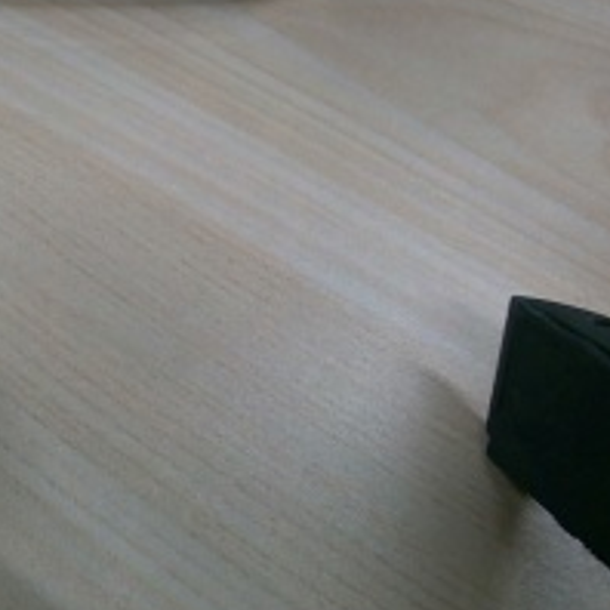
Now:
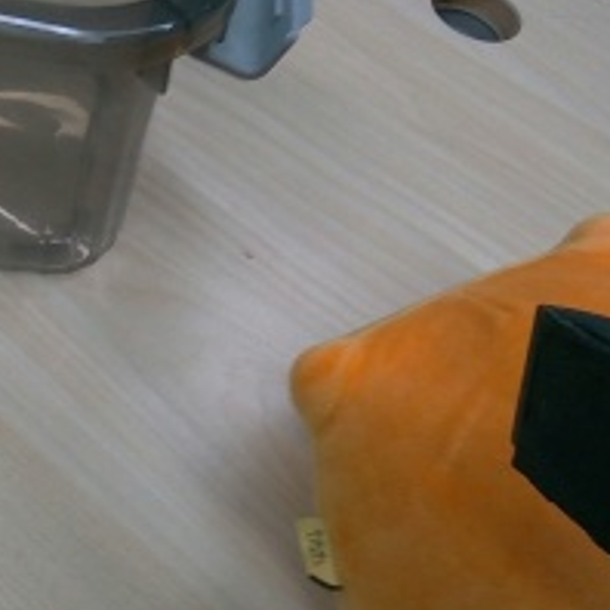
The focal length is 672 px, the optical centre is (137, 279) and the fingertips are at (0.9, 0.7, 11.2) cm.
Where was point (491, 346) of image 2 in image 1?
out of view
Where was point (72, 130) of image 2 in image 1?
out of view
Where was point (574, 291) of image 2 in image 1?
out of view
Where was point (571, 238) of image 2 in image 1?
out of view
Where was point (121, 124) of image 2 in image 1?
out of view
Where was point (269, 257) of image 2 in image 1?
out of view
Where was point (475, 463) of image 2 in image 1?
out of view
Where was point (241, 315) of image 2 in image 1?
[580, 26]
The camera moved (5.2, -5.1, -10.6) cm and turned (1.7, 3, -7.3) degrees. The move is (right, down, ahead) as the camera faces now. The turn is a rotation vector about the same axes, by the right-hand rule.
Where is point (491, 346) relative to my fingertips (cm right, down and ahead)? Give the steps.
In image 1: out of view, so can't triangulate
Depth ≈ 16.1 cm
Right of the camera = (x - centre x) · depth / focal length = (491 - 137) · 16.1 / 672 = 8.5 cm
Down from the camera = (y - centre y) · depth / focal length = (346 - 279) · 16.1 / 672 = 1.6 cm
Offset = (right, down, depth) - fingertips = (8.5, 1.6, 16.1) - (0.9, 0.7, 11.2) = (7.6, 0.9, 4.9) cm
If I closed now, would that point be between the fingertips? no
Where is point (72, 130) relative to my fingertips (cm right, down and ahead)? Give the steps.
In image 1: out of view, so can't triangulate
Depth ≈ 18.1 cm
Right of the camera = (x - centre x) · depth / focal length = (72 - 137) · 18.1 / 672 = -1.8 cm
Down from the camera = (y - centre y) · depth / focal length = (130 - 279) · 18.1 / 672 = -4.0 cm
Offset = (right, down, depth) - fingertips = (-1.8, -4.0, 18.1) - (0.9, 0.7, 11.2) = (-2.7, -4.7, 6.9) cm
If I closed now, would that point be between the fingertips? no
